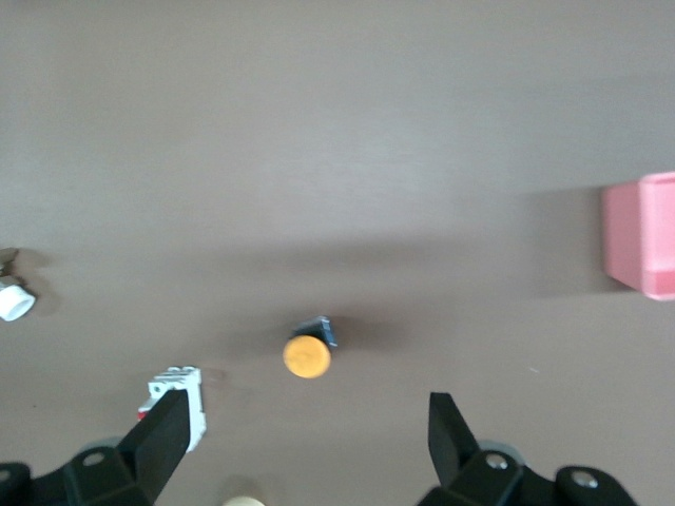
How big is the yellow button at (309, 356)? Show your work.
Actual size ≈ 4.1 cm
Edges: (284, 356), (330, 356)
Size in the image = 330 - 284 = 46 px
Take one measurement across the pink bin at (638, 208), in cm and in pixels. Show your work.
Actual size ≈ 10.0 cm
Edges: (638, 180), (638, 290)
Size in the image = 290 - 180 = 110 px
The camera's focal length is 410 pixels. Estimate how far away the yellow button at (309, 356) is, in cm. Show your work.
Depth = focal length · actual size / size in the image = 410 · 4.1 / 46 = 36.5 cm
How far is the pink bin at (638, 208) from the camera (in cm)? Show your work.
Depth = focal length · actual size / size in the image = 410 · 10.0 / 110 = 37.3 cm
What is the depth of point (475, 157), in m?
0.415
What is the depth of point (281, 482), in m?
0.463
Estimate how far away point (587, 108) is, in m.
0.405
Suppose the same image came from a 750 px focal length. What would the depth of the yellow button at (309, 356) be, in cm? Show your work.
Depth = focal length · actual size / size in the image = 750 · 4.1 / 46 = 66.8 cm
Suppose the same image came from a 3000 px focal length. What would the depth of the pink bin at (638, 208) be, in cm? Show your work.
Depth = focal length · actual size / size in the image = 3000 · 10.0 / 110 = 272.7 cm
